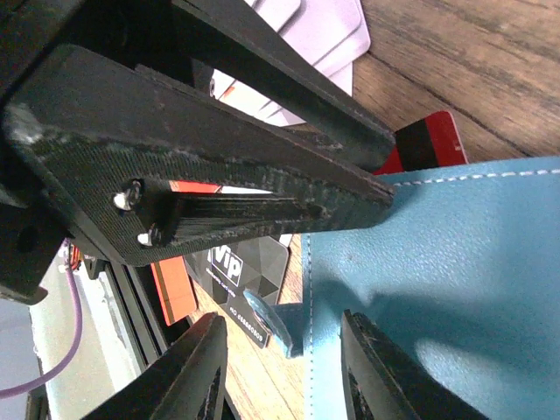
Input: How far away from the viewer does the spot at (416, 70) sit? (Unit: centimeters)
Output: 10.3 cm
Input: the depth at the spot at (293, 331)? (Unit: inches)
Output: 4.8 in
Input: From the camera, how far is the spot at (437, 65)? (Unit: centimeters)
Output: 9.9 cm
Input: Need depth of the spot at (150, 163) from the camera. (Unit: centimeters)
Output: 6.2 cm
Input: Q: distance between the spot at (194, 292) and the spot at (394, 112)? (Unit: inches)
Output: 6.2 in
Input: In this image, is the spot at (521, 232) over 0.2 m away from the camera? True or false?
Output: false
